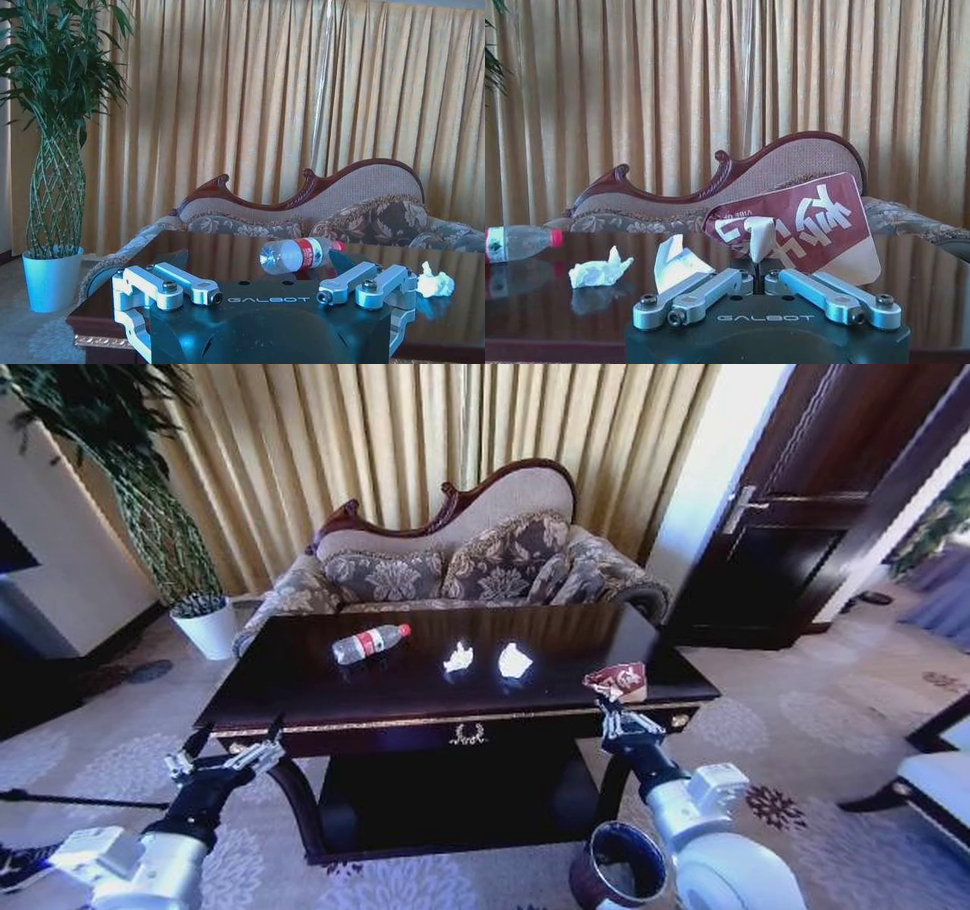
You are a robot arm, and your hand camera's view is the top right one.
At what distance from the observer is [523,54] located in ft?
8.046

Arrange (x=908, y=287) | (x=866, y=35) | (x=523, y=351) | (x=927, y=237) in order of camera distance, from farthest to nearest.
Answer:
(x=866, y=35)
(x=927, y=237)
(x=908, y=287)
(x=523, y=351)

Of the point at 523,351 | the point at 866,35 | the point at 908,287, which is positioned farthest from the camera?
the point at 866,35

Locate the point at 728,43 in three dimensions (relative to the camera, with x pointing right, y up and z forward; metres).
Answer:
(0.008, 0.938, 2.387)

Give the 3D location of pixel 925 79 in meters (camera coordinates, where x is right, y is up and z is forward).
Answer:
(1.373, 0.709, 2.391)

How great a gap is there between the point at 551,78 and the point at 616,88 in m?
0.457

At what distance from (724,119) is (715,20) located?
26.45 inches

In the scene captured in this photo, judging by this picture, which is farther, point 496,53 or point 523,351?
point 496,53

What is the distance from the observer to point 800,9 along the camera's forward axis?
239.2 centimetres

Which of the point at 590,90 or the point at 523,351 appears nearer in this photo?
the point at 523,351

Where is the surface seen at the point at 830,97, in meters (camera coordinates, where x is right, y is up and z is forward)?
(0.720, 0.590, 2.447)

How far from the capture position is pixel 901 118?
244.7 cm

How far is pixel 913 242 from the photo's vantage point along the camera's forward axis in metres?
0.716

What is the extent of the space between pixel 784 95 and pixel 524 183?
1.967 m

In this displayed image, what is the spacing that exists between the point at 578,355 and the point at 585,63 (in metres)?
2.455

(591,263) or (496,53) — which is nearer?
(591,263)

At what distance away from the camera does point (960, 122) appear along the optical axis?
2389mm

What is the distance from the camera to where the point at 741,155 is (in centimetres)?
246.3

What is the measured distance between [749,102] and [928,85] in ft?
4.134

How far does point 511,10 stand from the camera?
2.425 metres

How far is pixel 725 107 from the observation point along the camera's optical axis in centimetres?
241.2

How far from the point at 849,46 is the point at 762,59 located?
24.19 inches

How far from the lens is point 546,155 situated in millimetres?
2541
